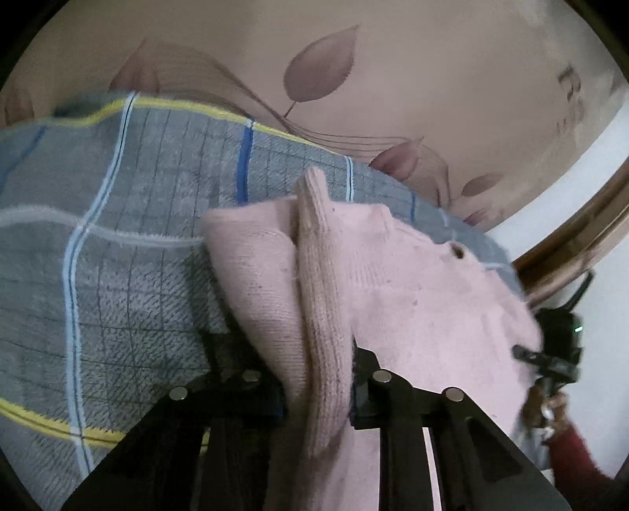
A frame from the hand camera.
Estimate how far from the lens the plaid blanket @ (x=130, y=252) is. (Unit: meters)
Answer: About 0.098 m.
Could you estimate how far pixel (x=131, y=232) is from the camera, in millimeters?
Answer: About 103 mm.
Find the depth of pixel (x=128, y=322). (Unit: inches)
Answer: About 3.3 in.
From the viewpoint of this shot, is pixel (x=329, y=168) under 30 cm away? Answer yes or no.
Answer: Yes.
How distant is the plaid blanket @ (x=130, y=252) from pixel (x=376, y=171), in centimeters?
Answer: About 24.9 cm.
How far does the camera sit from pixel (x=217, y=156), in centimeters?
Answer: About 15.1 cm.
